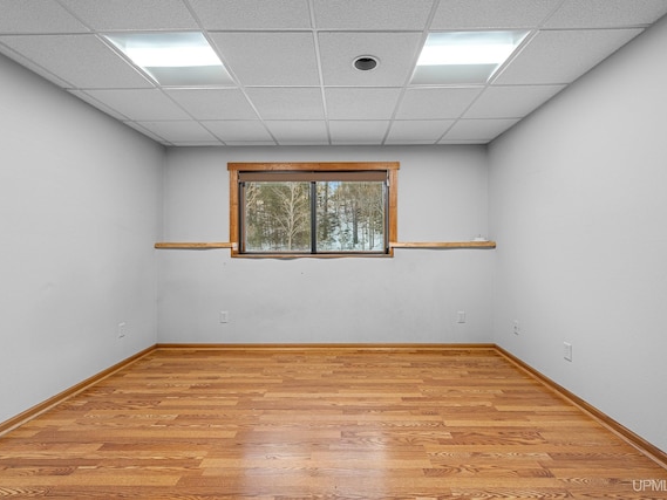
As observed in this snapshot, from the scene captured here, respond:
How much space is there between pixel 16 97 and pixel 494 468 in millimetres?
3737

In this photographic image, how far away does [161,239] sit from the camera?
4.65 metres

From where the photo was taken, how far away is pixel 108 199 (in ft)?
12.1

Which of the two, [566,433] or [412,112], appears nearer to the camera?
[566,433]

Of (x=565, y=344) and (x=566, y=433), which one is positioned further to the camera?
(x=565, y=344)

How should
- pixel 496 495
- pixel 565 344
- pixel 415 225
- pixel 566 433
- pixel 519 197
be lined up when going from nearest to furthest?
pixel 496 495, pixel 566 433, pixel 565 344, pixel 519 197, pixel 415 225

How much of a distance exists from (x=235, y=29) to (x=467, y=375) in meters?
3.23

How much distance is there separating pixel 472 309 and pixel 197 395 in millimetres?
2974

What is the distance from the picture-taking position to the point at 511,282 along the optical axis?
13.2ft

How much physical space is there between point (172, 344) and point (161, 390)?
1308 mm

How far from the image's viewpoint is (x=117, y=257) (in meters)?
3.84

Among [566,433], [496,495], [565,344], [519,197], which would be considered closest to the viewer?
[496,495]

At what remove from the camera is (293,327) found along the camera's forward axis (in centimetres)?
454

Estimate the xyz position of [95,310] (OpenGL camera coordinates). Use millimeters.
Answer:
(-2054, -526, -3521)

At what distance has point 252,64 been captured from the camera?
8.78 feet

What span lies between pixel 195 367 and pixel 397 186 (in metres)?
2.85

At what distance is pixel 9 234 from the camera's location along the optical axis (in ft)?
8.71

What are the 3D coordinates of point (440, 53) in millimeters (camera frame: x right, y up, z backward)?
(695, 1283, -2628)

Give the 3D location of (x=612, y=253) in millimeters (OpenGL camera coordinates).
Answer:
(1810, -23, -2601)

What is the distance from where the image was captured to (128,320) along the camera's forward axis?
13.2 ft

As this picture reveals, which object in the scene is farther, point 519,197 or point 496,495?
point 519,197

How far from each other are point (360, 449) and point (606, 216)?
2.18m

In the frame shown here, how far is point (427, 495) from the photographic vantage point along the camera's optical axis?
2004 millimetres
